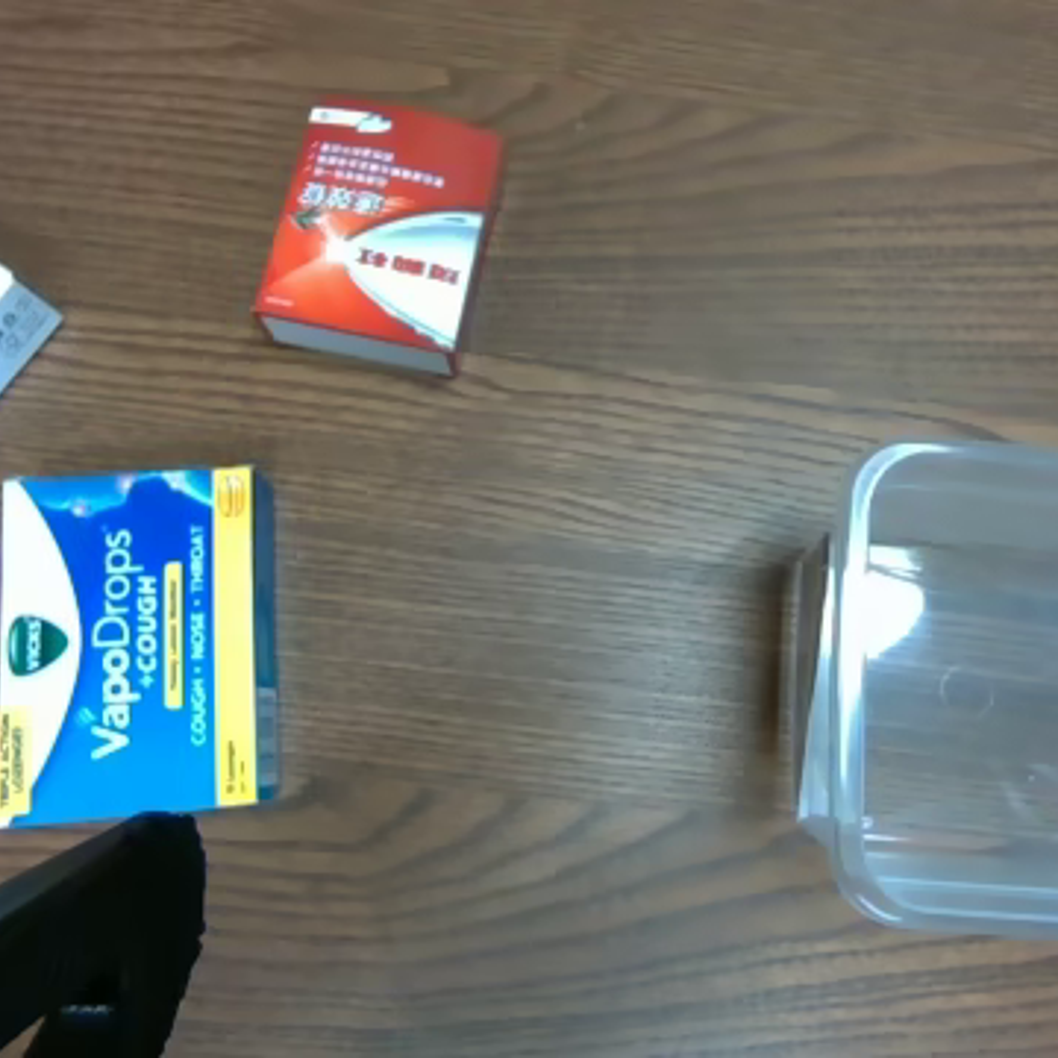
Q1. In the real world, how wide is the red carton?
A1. Around 7.1 centimeters, I'd say.

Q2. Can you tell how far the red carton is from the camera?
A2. Roughly 33.6 centimeters from the viewpoint.

